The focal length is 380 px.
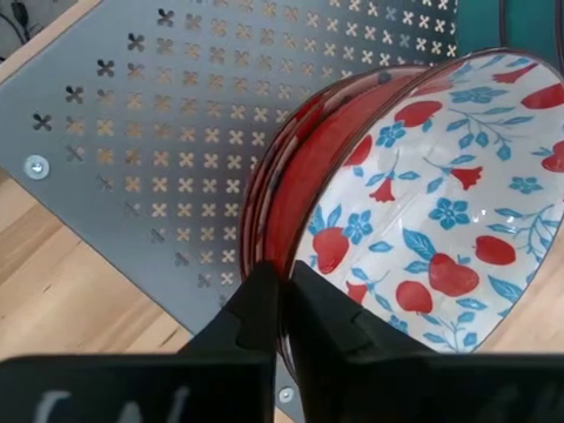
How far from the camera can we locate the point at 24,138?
13.4cm

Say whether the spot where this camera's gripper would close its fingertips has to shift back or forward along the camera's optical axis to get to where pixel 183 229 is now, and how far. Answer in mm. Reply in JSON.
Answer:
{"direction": "forward", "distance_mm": 60}

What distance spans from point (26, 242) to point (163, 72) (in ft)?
0.674

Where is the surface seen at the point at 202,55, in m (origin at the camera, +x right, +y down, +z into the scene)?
(-0.034, -0.066, 0.158)

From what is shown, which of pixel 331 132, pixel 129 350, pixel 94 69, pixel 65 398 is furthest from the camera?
pixel 129 350

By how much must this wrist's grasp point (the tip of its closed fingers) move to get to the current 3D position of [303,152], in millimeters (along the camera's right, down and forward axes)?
(6, -37, 2)

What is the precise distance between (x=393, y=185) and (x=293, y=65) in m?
0.072

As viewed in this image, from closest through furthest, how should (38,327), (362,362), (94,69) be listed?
(362,362) < (94,69) < (38,327)

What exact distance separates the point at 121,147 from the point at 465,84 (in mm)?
129

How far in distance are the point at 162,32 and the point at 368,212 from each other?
4.35 inches

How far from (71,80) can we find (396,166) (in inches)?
5.18

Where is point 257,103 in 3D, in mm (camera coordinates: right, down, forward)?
(-11, -49, 174)

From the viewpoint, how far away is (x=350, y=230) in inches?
6.20

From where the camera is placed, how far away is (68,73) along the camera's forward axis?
13.7 cm

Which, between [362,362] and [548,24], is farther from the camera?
[548,24]

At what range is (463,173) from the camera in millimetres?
163

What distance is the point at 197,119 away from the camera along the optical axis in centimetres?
16.3

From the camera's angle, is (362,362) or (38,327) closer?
(362,362)

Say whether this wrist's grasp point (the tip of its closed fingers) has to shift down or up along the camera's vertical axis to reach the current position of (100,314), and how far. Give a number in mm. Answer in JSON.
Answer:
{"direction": "down", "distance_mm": 66}

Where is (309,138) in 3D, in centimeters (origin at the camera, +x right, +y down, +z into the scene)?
(0.8, -2.2, 11.5)

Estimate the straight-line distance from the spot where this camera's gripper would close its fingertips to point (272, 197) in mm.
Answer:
25

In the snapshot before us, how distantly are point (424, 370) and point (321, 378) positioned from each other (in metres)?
0.037

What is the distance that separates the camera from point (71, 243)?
11.26 inches

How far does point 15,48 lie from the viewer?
2.915 feet

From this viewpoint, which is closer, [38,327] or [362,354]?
[362,354]

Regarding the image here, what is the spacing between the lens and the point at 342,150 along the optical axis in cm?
9.5

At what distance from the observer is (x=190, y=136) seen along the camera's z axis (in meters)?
0.163
